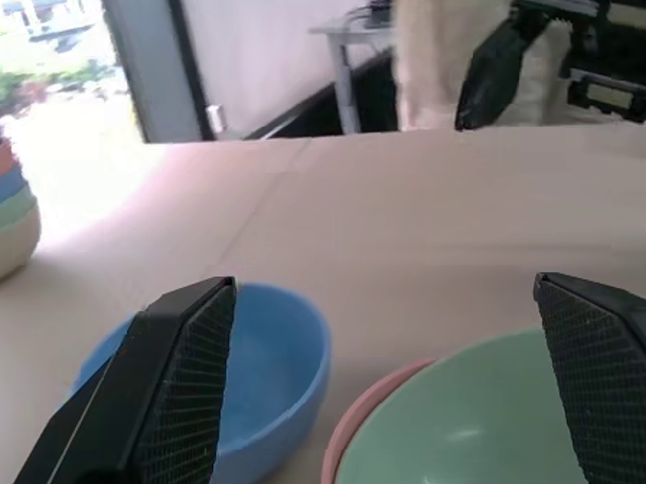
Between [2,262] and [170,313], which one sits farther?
[2,262]

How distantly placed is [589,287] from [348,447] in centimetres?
17.1

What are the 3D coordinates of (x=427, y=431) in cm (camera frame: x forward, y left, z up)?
(25.0, -4.6, -8.4)

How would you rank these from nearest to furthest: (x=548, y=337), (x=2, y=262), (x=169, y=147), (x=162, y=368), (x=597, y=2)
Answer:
1. (x=162, y=368)
2. (x=548, y=337)
3. (x=597, y=2)
4. (x=2, y=262)
5. (x=169, y=147)

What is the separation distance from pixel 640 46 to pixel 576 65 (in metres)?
0.03

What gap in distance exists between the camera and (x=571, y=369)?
0.289 ft

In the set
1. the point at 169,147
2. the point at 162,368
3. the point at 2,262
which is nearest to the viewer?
the point at 162,368

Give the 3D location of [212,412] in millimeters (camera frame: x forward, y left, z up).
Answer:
(84, 16, -25)

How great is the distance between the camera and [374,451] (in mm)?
238

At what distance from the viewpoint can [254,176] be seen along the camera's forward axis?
0.63m

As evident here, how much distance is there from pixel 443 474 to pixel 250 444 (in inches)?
3.31

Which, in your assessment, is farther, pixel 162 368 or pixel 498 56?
pixel 498 56

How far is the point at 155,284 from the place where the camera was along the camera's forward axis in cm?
46.6

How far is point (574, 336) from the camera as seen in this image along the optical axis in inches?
3.46

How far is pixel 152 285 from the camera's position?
0.47 meters

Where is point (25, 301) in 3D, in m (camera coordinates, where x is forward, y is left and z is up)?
(0.482, 0.251, -0.051)

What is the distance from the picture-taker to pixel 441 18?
80.0 cm

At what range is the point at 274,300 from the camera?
308 mm

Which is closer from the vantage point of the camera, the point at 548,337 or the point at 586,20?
the point at 548,337

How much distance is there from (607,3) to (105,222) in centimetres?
49.6

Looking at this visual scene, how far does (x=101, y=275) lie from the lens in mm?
494

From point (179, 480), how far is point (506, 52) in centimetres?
22.5

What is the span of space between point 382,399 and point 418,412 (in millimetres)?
18
